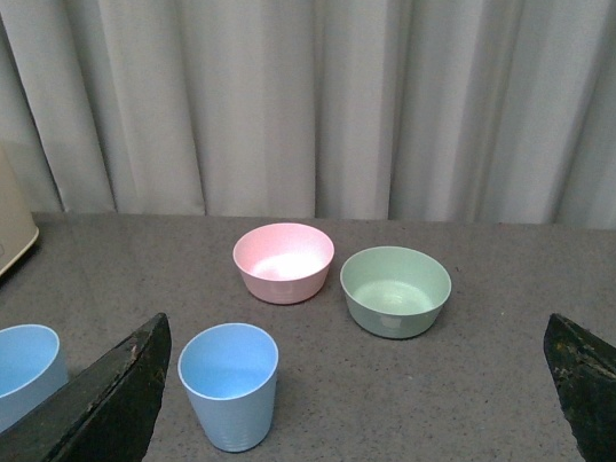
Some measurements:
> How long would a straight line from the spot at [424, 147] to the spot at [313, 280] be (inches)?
11.3 in.
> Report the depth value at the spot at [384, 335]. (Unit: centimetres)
47.4 cm.
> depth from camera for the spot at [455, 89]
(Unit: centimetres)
60.4 cm.
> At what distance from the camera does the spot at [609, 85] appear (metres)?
0.603 m.
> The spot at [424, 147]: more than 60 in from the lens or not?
No.
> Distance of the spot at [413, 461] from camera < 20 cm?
No.
